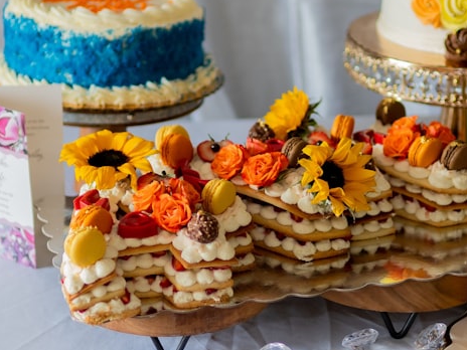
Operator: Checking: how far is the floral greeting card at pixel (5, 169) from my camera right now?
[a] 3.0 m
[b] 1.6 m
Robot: [b]
